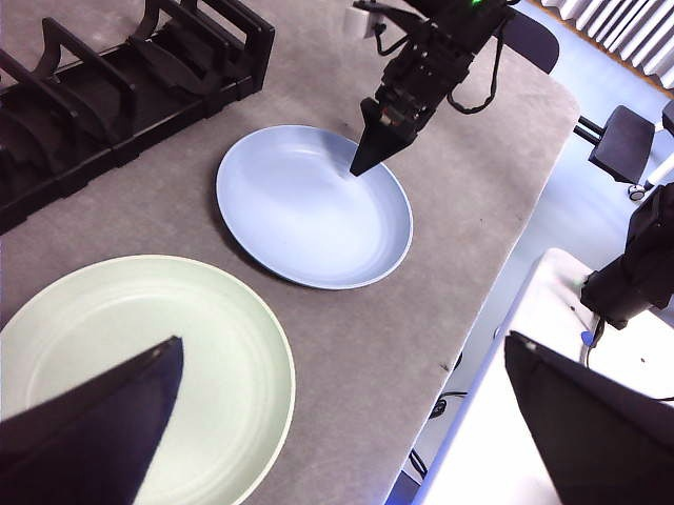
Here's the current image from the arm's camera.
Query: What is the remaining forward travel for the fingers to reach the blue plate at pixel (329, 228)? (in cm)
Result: 34.7 centimetres.
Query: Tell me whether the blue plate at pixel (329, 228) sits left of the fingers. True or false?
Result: True.
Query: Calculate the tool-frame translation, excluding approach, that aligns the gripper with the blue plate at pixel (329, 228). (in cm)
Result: 1.6 centimetres to the left / 7.4 centimetres down.
